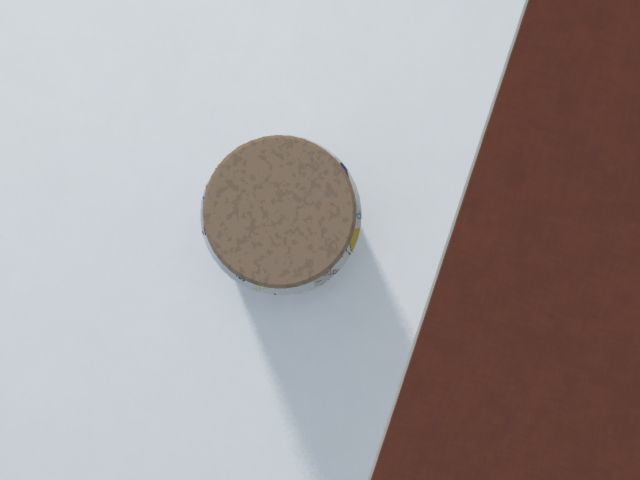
depth of the jar near <280, 214>
No need to be exact. Reply in plain English. Answer: The scene depth at the jar near <280, 214> is 46 centimeters.
For this image, is the point at <311, 133> less than 100 centimeters away from the camera? Reply YES or NO. Answer: YES
Please verify whether the lens is less than 27 centimeters from the point at <242, 194>. Reply YES or NO. Answer: NO
